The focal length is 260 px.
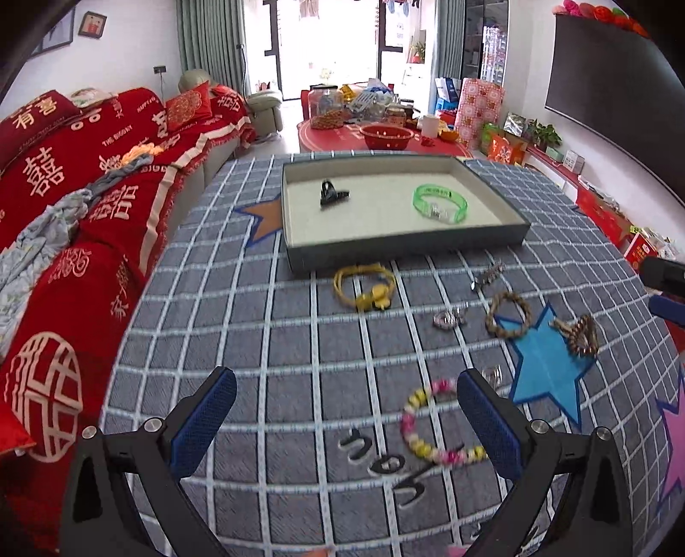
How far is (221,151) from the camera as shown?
1.416 m

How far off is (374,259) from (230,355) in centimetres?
15.8

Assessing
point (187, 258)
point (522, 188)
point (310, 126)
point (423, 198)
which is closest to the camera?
point (187, 258)

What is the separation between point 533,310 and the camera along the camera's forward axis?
0.216 m

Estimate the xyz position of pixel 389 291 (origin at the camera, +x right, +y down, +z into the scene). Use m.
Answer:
(0.037, -0.002, 0.224)

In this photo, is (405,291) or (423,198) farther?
(423,198)

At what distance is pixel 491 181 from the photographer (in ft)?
1.338

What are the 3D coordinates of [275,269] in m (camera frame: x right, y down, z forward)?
(-0.069, -0.024, 0.254)

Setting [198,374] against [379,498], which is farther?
[198,374]

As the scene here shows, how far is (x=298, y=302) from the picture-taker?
227 millimetres

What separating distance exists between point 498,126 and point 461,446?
2900 mm

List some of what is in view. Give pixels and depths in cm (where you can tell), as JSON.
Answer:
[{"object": "red-covered sofa", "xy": [114, 233]}, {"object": "dark beaded bracelet", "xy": [580, 336]}, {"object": "woven brown ring bracelet", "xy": [508, 315]}, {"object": "green bangle", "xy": [441, 204]}, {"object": "black clip", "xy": [333, 194], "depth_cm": 31.5}, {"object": "silver hair clip", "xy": [488, 275], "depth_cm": 24.2}]

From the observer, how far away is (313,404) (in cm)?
16.8

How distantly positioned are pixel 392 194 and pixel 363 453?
0.315 meters

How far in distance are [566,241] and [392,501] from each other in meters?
0.414

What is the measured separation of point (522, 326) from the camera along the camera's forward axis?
0.652 feet

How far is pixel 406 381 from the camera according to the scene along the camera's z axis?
7.00 inches

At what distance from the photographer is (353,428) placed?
0.157 meters
